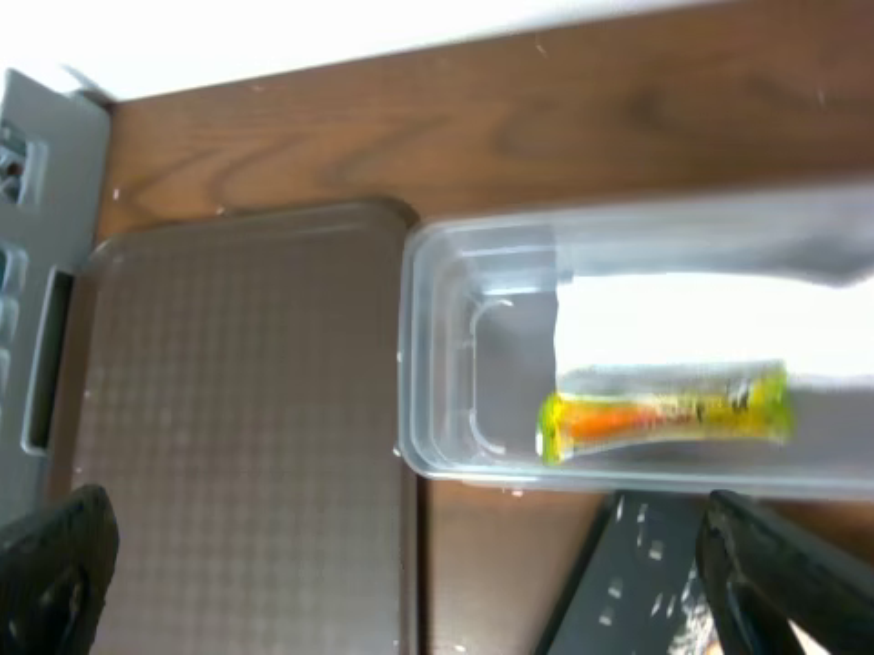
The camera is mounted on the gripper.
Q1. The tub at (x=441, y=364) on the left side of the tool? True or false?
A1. False

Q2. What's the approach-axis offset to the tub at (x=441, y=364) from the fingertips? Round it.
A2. 0.23 metres

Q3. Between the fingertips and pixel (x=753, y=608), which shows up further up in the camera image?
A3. The fingertips

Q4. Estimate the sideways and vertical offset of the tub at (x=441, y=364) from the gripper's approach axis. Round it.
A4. Right 0.02 metres, then down 0.09 metres

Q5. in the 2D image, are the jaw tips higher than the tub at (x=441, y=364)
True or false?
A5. False

